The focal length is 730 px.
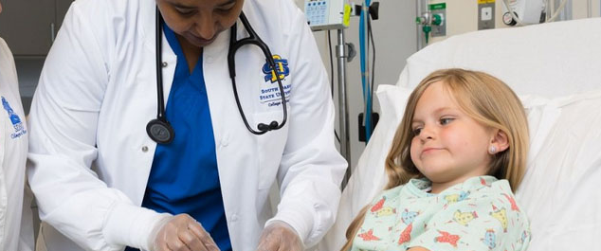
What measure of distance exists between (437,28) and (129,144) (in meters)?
2.12

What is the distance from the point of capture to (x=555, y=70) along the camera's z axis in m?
1.50

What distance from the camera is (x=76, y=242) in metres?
1.32

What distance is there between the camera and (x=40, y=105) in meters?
1.32

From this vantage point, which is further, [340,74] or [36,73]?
[36,73]

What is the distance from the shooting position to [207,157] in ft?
4.40

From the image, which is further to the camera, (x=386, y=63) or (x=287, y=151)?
(x=386, y=63)

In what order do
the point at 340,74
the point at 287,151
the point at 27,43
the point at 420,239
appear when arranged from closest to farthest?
1. the point at 420,239
2. the point at 287,151
3. the point at 340,74
4. the point at 27,43

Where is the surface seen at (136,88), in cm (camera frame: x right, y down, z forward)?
(-30, -7, 132)

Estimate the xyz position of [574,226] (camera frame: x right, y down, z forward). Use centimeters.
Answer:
(44, 16, 119)

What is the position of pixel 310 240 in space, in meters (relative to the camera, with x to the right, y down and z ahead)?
(0.02, 0.21, 1.36)

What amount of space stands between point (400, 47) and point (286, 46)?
54.1 inches

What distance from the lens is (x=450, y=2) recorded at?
319 centimetres

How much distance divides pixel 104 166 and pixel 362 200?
1.77ft

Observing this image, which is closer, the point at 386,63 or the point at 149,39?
the point at 149,39

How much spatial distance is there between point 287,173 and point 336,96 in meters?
0.96

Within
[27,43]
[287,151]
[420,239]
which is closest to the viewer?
[420,239]

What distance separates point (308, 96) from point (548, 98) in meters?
0.48

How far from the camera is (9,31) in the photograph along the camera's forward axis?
3.66 m

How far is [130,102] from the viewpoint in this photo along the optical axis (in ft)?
4.32

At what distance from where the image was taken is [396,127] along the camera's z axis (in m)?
1.55

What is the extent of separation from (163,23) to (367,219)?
534 millimetres

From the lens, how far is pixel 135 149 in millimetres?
1304
